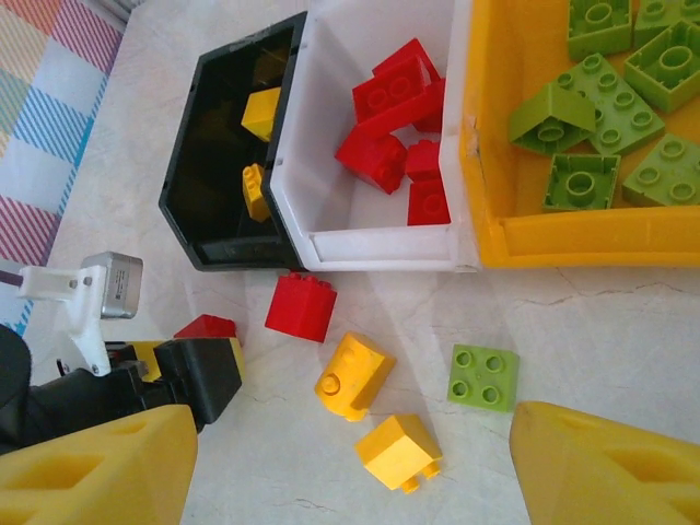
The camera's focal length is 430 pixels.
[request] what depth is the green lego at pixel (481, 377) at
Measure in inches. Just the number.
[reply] 9
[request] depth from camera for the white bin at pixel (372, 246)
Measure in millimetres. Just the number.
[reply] 263
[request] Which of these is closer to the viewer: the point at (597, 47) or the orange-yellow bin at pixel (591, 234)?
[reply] orange-yellow bin at pixel (591, 234)
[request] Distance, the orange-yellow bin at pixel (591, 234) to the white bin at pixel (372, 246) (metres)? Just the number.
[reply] 0.12
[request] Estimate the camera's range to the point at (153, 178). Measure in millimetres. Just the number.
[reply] 510
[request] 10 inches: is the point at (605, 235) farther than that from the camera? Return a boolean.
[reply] False
